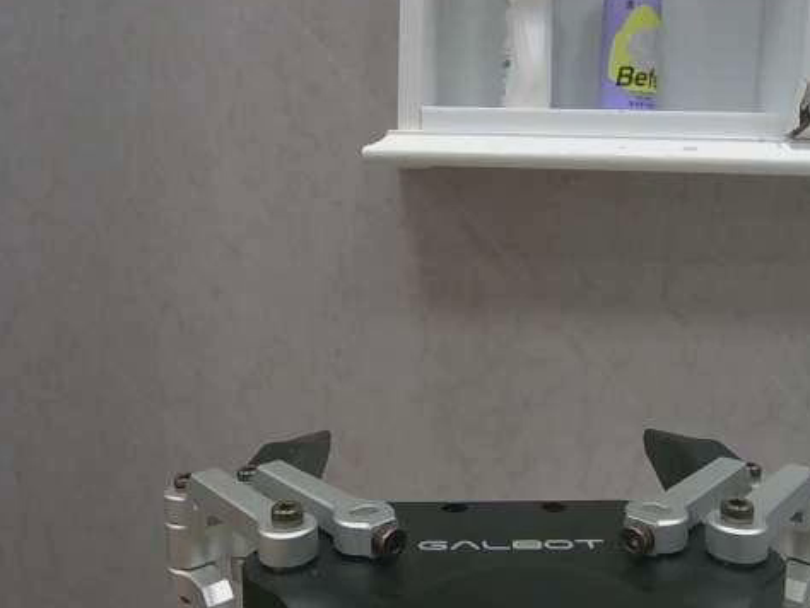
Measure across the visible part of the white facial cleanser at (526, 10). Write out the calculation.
Real span: about 3.5 cm
Edge pixels: (506, 10), (552, 11)
Span in pixels = sqrt((552 - 506)^2 + (11 - 10)^2) = 46 px
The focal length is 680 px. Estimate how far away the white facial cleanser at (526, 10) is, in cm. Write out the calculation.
Distance from the camera = focal length * real span / span in pixels = 680 * 3.5 / 46 = 51.7 cm
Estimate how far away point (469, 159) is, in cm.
46.3
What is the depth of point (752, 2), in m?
0.551
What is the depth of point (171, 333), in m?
0.647
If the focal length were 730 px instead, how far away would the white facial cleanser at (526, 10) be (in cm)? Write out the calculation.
Distance from the camera = focal length * real span / span in pixels = 730 * 3.5 / 46 = 55.5 cm
